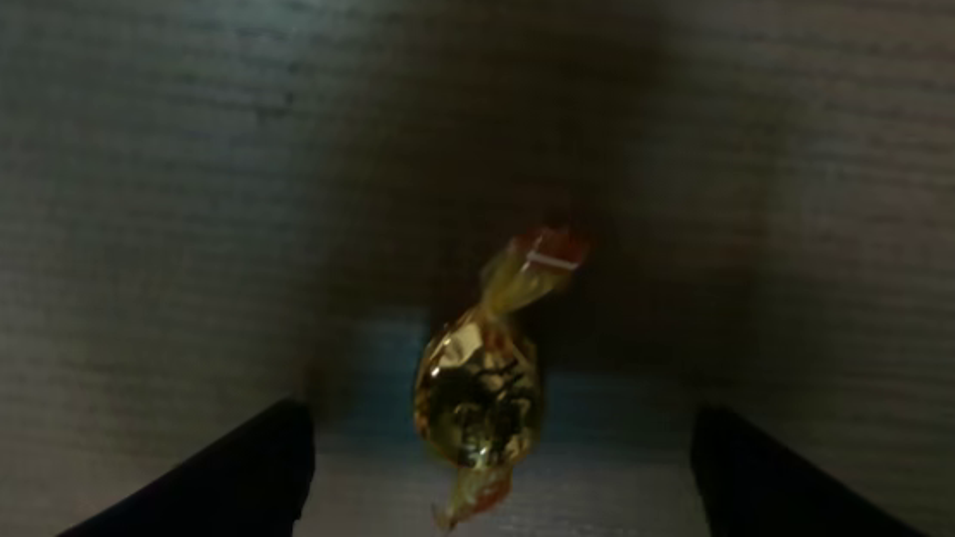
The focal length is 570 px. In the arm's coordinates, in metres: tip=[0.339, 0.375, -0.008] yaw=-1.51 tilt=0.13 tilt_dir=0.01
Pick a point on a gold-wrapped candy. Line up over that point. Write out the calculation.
Gold-wrapped candy: at (475, 389)
Going straight down, the gripper lands at: (511, 405)
Error right in the image ≈ -0.005 m
Error up in the image ≈ 0.010 m
Image right, in the arm's axes = (cos(yaw), sin(yaw)) = (cos(-1.51), sin(-1.51)) = (0.061, -0.998)
Image up, in the arm's axes = (-sin(yaw), cos(yaw)) = (0.998, 0.061)
Move = error right · image right + error up · image up = -0.005 · (0.061, -0.998) + 0.010 · (0.998, 0.061) = (0.010, 0.006) m
Goal = tip + move = (0.339, 0.375) + (0.010, 0.006) = (0.349, 0.381) m
Distance to move = √(0.010² + 0.006²) = 0.012 m
Already lined up (within 0.02 m)? 0.012 < 0.02, so yes
